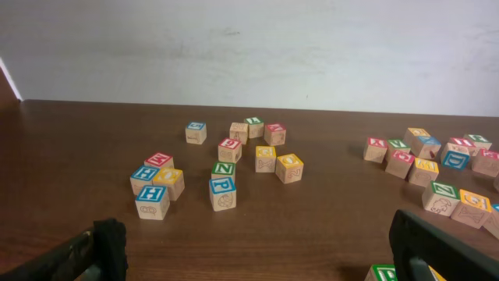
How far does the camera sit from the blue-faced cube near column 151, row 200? 29.9 cm
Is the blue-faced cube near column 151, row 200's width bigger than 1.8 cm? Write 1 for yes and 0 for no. 1
